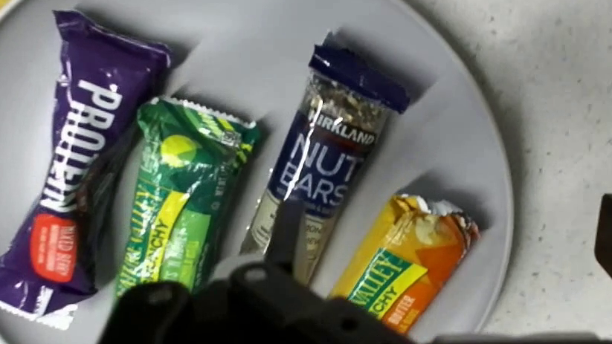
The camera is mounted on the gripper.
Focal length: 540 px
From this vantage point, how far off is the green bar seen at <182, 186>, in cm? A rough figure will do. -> Looks like 24 cm.
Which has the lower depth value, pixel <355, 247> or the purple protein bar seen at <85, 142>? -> Pretty sure it's the purple protein bar seen at <85, 142>.
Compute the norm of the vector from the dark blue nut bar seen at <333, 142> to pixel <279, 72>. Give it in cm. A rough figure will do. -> They're about 4 cm apart.
